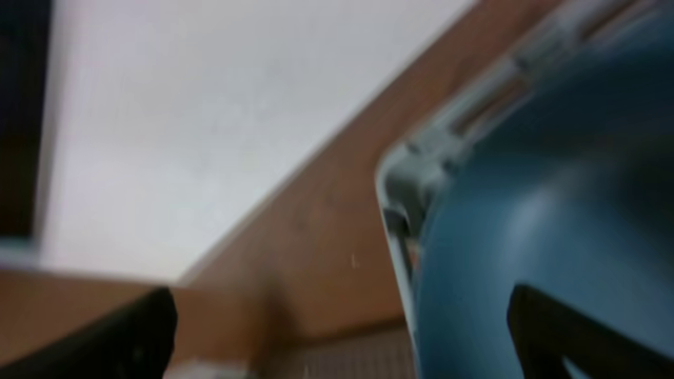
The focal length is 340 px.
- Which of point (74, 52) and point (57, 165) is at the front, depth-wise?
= point (74, 52)
